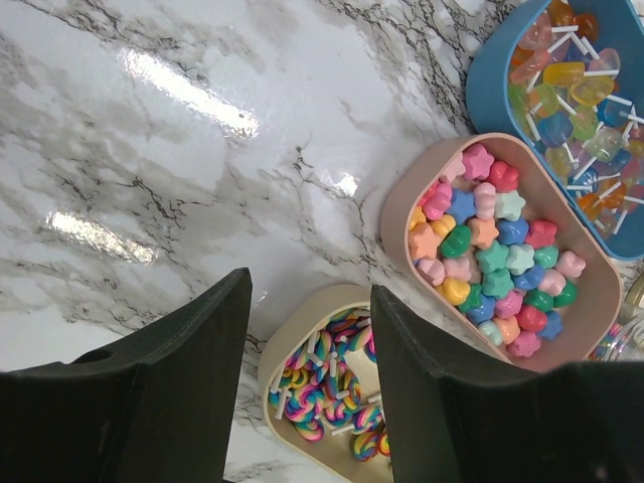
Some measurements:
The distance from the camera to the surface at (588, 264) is 288 mm.
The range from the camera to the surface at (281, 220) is 242 mm.
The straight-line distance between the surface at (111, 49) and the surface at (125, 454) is 206 mm.
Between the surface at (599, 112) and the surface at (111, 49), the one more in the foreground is the surface at (111, 49).
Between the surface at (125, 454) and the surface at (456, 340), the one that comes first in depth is the surface at (125, 454).
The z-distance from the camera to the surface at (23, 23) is 186 mm.
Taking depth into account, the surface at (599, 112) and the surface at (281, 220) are 231 mm apart.
